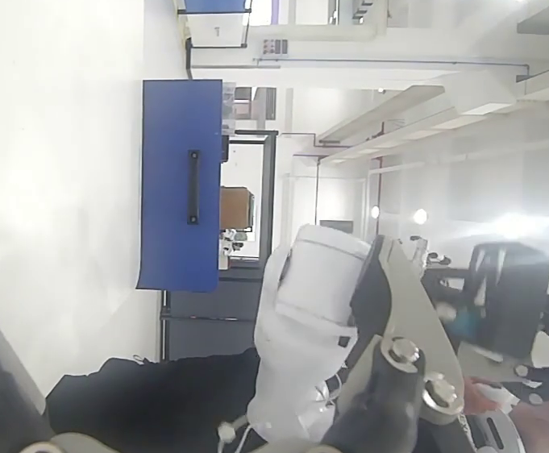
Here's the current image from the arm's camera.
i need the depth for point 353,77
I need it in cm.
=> 632
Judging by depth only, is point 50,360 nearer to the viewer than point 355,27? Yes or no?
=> Yes
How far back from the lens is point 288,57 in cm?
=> 608
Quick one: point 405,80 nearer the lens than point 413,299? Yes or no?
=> No
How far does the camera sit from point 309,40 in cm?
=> 607
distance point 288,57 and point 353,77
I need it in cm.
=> 106
